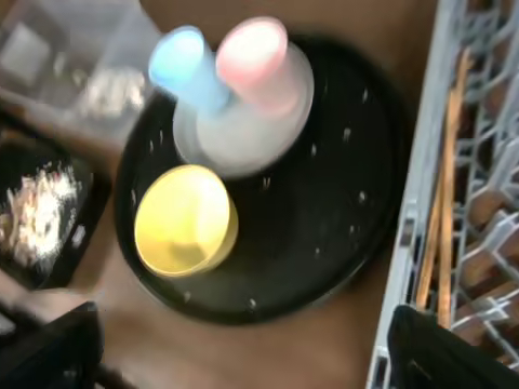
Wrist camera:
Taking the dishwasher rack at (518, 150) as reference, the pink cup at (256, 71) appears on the left side in the photo.
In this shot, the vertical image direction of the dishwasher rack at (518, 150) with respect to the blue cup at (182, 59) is down.
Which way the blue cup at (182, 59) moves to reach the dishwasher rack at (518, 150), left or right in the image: right.
